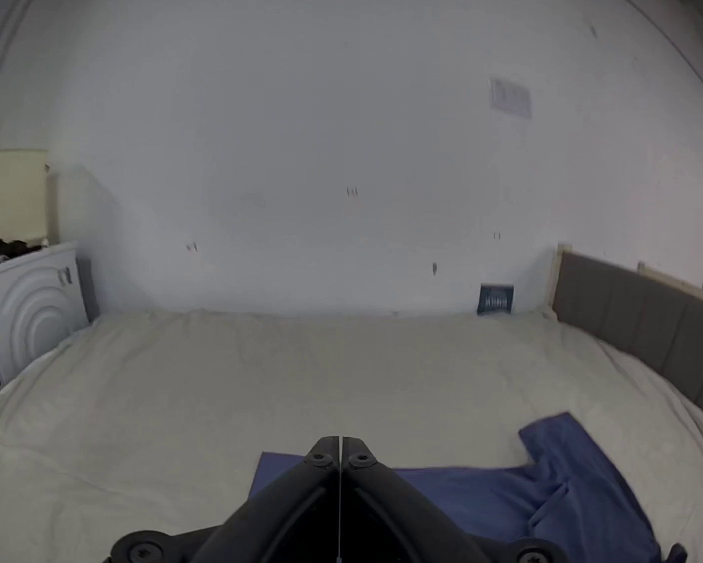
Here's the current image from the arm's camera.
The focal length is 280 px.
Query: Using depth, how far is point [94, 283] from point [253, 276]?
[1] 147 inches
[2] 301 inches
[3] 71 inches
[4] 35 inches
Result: [4]
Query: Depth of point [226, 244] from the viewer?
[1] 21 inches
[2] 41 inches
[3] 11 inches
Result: [2]
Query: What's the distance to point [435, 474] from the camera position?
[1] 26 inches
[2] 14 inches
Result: [2]
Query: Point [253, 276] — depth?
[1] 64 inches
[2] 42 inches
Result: [2]
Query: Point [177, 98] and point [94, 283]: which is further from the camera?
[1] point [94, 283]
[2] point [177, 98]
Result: [1]
